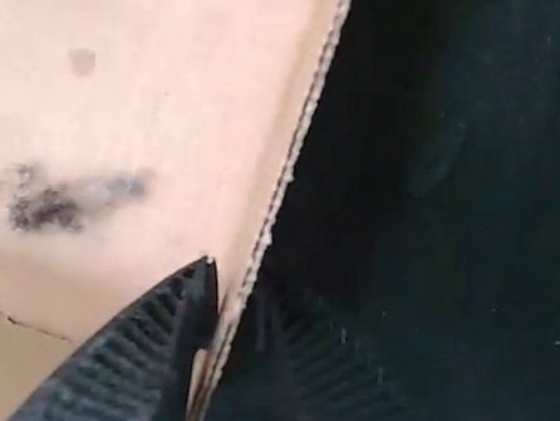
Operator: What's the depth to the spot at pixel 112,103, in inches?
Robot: 6 in
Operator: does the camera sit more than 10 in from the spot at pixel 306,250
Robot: No
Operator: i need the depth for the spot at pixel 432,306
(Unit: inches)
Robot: 6 in
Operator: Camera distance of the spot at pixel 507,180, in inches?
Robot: 6 in
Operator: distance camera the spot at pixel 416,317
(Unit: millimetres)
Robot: 147 mm
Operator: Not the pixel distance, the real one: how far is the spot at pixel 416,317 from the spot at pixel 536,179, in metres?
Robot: 0.04 m
